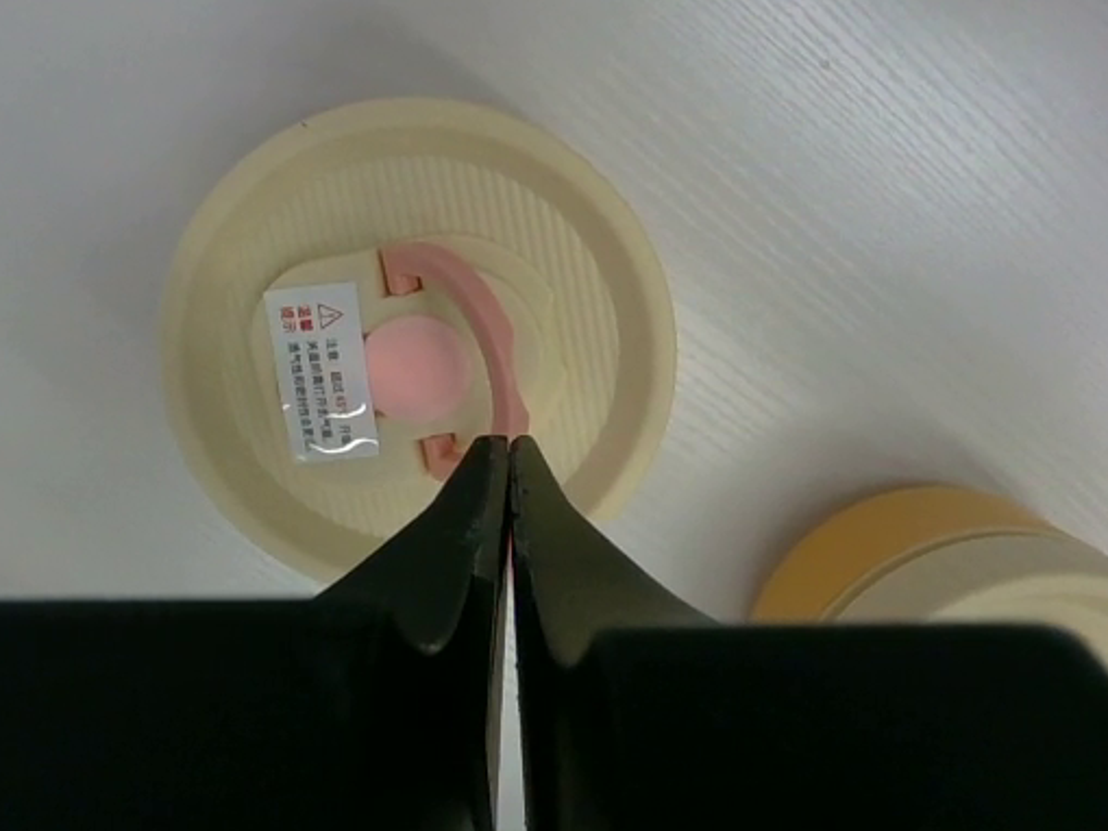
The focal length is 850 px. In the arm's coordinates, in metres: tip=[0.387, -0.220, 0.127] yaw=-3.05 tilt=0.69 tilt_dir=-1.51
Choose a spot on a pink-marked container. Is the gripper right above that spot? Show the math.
Pink-marked container: pixel (423, 346)
Going straight down, the gripper lands at: (502, 398)
Offset right in the image ≈ -0.018 m
Offset up in the image ≈ 0.012 m
Image right, in the arm's axes = (cos(yaw), sin(yaw)) = (cos(-3.05), sin(-3.05)) = (-0.996, -0.091)
Image up, in the arm's axes = (-sin(yaw), cos(yaw)) = (0.091, -0.996)
Move = offset right · image right + offset up · image up = -0.018 · (-0.996, -0.091) + 0.012 · (0.091, -0.996) = (0.019, -0.010) m
Goal = tip + move = (0.387, -0.220) + (0.019, -0.010) = (0.406, -0.230) m
Distance to move = √(0.019² + (-0.010)²) = 0.021 m
Lined up (within 0.02 m)? 0.021 ≥ 0.02, so no
